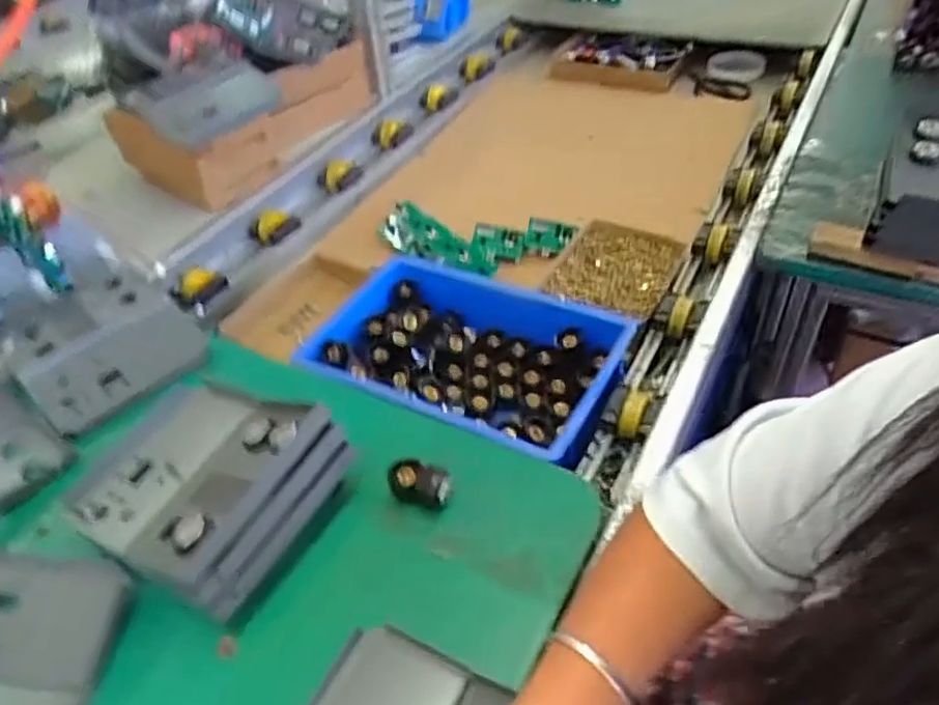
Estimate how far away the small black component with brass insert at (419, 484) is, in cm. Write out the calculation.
Edge pixels: (388, 484), (451, 484)
Actual span: about 5.0 cm
Span in the image = 451 - 388 = 63 px
Focal length: about 690 px
Distance = focal length * actual span / span in the image = 690 * 5.0 / 63 = 54.8 cm
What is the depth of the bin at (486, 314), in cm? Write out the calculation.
Edge pixels: (348, 298), (607, 399)
Actual span: about 29.1 cm
Span in the image = sqrt((607 - 348)^2 + (399 - 298)^2) = 278 px
Distance = focal length * actual span / span in the image = 690 * 29.1 / 278 = 72.2 cm
